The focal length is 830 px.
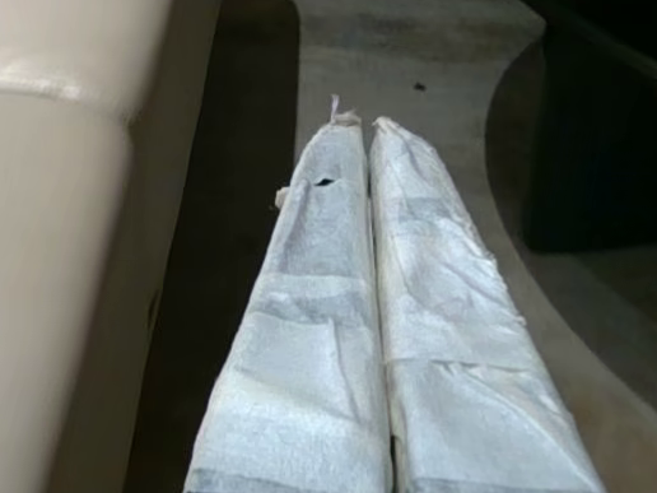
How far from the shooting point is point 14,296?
0.402 metres

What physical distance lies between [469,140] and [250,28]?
439 mm

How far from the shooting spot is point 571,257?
1.067 meters

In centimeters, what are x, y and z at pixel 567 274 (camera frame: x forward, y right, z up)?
(104.9, 29.5, -3.4)

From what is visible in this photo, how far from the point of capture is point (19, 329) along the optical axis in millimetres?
390

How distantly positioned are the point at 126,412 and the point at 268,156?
2.076ft

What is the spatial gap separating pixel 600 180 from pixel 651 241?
186mm

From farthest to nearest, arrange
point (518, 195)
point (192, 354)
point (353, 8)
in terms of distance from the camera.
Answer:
point (353, 8) > point (518, 195) > point (192, 354)

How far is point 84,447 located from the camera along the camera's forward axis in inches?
16.96

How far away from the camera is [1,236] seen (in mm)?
429

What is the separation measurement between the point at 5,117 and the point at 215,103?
74.0cm

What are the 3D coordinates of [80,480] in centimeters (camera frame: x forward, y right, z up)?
(43.0, -13.0, -12.2)

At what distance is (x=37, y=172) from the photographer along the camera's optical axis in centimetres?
47.0

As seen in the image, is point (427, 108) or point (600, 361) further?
point (427, 108)

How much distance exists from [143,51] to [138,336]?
208 mm

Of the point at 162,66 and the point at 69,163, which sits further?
the point at 162,66

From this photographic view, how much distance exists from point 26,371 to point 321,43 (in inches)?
42.41

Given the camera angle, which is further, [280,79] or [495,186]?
[280,79]

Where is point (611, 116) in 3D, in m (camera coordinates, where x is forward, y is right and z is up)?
(0.877, 0.297, 0.138)

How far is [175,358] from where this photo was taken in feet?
2.986

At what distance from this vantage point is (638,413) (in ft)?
3.010

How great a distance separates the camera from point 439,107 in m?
1.268

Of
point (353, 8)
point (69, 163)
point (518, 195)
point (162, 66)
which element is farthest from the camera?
point (353, 8)
